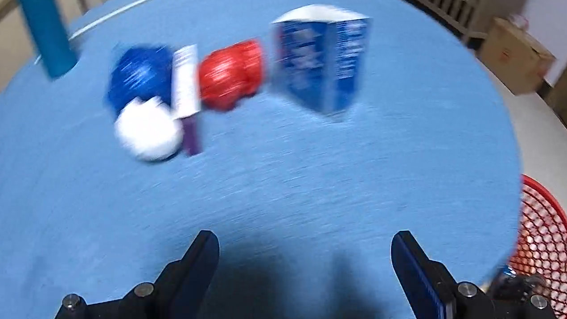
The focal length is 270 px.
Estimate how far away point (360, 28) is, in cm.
19.8
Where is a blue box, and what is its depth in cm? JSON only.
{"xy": [324, 58], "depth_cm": 20.7}
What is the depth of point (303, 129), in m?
0.239
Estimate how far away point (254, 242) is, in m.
0.175
